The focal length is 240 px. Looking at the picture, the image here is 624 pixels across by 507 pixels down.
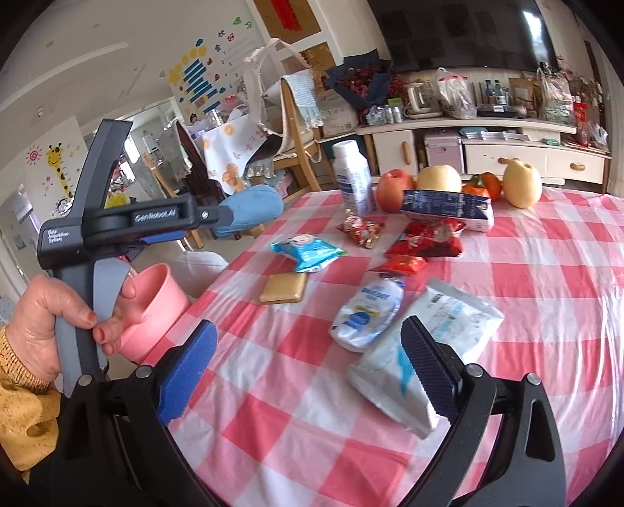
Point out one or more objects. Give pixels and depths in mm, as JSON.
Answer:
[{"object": "white bag", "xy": [385, 361], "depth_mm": 175}, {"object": "tan flat pack", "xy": [284, 288], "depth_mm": 319}, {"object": "blue snack pack", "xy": [306, 252], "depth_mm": 325}, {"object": "white pouch", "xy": [369, 312], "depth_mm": 229}, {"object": "pink bin", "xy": [154, 308], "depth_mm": 320}]

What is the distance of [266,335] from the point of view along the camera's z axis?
0.271 metres

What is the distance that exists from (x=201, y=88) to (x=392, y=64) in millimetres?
1914

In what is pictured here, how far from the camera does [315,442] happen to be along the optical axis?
153mm

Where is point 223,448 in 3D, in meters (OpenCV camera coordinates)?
(-0.082, 0.185, 0.161)

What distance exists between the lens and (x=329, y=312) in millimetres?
270

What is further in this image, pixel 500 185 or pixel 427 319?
pixel 500 185

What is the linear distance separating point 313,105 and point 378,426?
5.169 ft

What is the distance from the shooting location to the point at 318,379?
0.205m

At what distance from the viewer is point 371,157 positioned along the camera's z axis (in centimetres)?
139.5

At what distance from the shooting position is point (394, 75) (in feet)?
3.741

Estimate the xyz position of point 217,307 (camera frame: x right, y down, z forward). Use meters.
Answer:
(-0.141, 0.081, 0.346)

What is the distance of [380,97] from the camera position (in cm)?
120.1

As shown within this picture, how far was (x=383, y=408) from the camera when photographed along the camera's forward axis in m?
0.153

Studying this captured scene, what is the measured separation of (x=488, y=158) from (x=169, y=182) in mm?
2185

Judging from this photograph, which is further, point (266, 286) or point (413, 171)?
point (413, 171)

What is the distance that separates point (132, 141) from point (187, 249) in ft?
10.722

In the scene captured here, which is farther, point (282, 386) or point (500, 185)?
point (500, 185)
